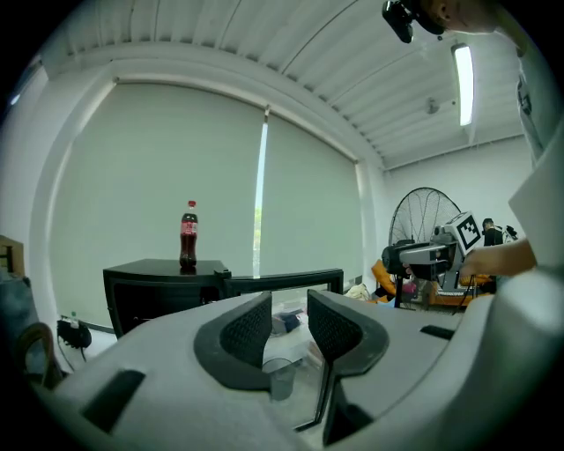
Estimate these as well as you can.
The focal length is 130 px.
[request] depth from camera for the surface at [325, 165]
Tell me briefly.
[reply] Somewhere near 1616 mm.
[request] Determine whether the surface at [250, 135] or the surface at [285, 152] is closer to the camera. Tell me briefly.
[reply] Going with the surface at [250, 135].
[request] Measure the straight-line distance from the surface at [325, 165] to the surface at [285, 152]. Answer in a sentence.
[reply] The distance is about 617 mm.
[request] Which one is deeper in the image, the surface at [365, 159] or the surface at [238, 226]? Answer in a sentence.
[reply] The farther one is the surface at [365, 159].
